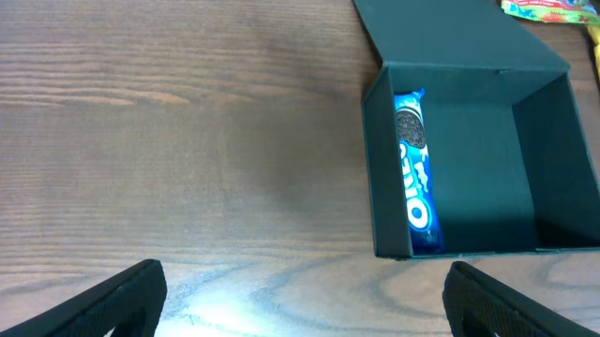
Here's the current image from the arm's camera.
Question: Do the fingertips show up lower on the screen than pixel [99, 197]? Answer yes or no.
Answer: yes

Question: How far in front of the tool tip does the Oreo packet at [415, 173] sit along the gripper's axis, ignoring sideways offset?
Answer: 205 mm

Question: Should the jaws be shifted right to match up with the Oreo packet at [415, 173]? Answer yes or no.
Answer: yes

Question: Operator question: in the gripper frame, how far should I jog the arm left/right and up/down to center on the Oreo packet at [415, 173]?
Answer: 116 mm right, then 68 mm down

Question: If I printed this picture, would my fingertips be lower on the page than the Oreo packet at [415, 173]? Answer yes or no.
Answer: yes

